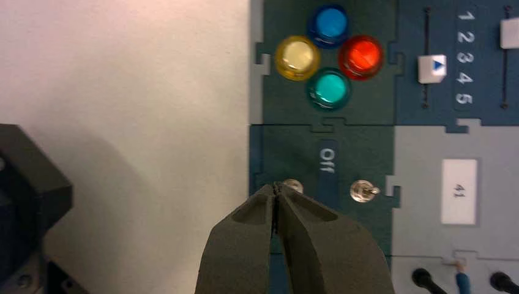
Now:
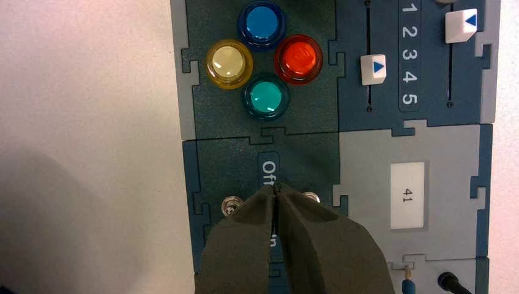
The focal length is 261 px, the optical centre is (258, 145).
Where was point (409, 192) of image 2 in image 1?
[460, 188]
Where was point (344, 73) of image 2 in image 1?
[403, 72]
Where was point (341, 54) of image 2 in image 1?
[400, 55]
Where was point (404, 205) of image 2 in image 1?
[455, 201]
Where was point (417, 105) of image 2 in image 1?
[471, 105]
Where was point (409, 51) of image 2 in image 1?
[464, 55]
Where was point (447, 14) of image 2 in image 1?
[502, 21]
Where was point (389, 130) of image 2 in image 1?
[443, 127]
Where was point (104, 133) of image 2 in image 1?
[161, 122]
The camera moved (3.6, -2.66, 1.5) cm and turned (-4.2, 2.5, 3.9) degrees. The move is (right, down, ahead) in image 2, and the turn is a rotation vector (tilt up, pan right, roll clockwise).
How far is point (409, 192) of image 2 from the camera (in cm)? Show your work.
Same point in image 1: (460, 188)
Lens distortion: small
With the camera's turn undone = (460, 188) rotated by (4.2, -2.5, -3.9) degrees = (443, 155)
Parallax in y = 155 − 192 = -37 px
Pixels from centre = 155 − 145 = 10 px
Depth = (focal length × move down − pixels from centre × move ahead) ÷ parallax = (261 × (-2.66) − 10 × 1.5) ÷ (-37) = (-694.26 − 15) ÷ (-37) = -709.26 ÷ (-37) = 19.2 cm
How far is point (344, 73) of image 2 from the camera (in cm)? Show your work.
Same point in image 1: (403, 72)
Lens distortion: small
With the camera's turn undone = (403, 72) rotated by (4.2, -2.5, -3.9) degrees = (386, 43)
Parallax in x = 386 − 344 = 42 px
Pixels from centre = 386 − 258 = 128 px
Depth = (focal length × move right − pixels from centre × move ahead) ÷ parallax = (261 × 3.6 − 128 × 1.5) ÷ 42 = (939.6 − 192) ÷ 42 = 747.6 ÷ 42 = 17.8 cm
